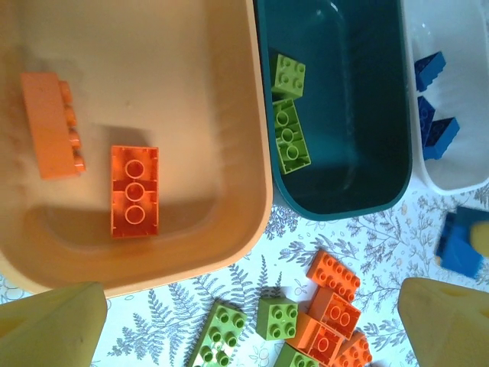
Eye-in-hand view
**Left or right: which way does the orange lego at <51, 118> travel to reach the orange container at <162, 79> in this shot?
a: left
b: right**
b: right

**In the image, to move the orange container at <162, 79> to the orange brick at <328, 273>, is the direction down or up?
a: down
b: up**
a: down

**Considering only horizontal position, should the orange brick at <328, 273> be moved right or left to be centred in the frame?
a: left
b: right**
a: left

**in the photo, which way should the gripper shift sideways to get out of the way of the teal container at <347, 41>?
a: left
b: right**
a: left

